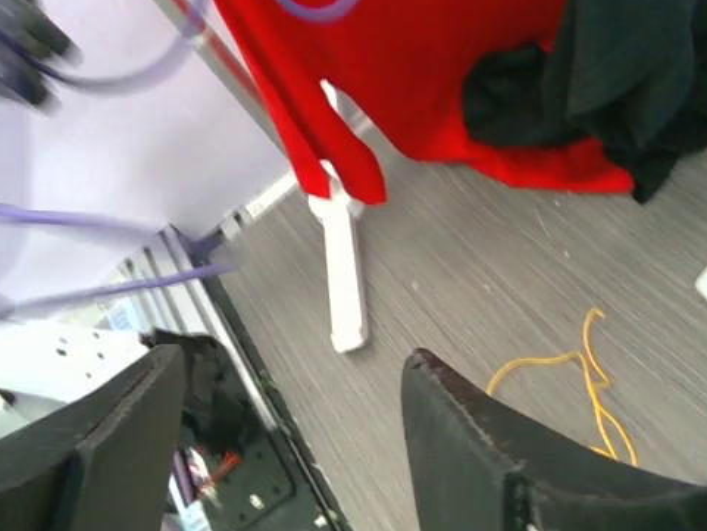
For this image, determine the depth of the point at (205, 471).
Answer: It's about 605 millimetres away.
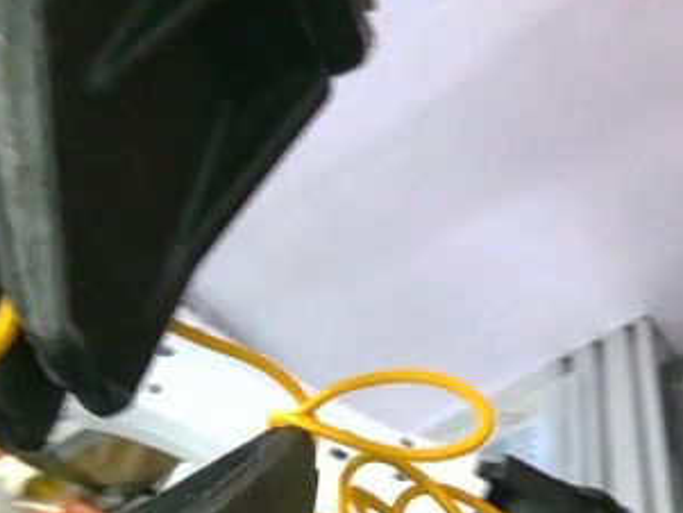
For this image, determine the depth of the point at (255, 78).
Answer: It's about 163 millimetres away.
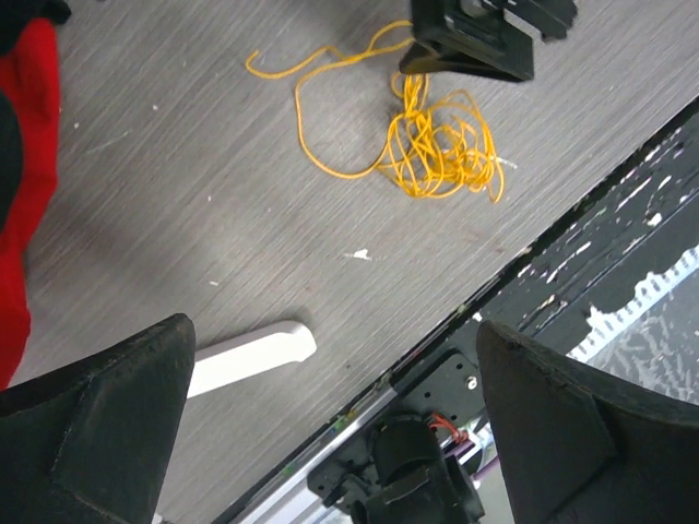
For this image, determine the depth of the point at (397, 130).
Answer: It's about 361 millimetres away.
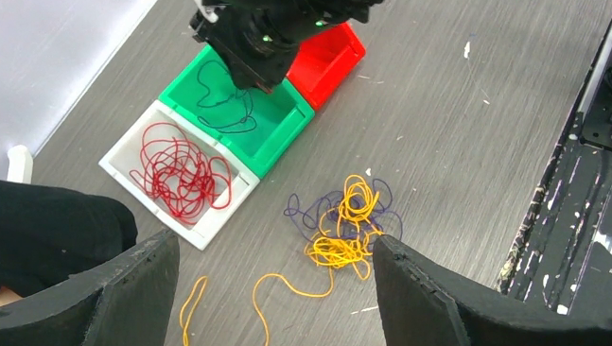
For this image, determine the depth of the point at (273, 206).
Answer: It's about 554 millimetres away.
